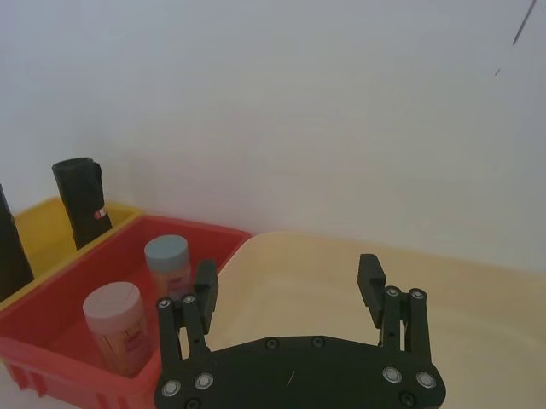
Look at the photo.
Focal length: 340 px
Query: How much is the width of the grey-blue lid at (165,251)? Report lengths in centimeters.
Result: Roughly 4.8 cm
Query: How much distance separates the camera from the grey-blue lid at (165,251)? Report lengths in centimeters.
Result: Roughly 38.2 cm
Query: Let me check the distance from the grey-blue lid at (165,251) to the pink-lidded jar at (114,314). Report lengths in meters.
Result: Roughly 0.100 m
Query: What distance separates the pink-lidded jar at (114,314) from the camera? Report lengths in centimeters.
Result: Roughly 29.4 cm
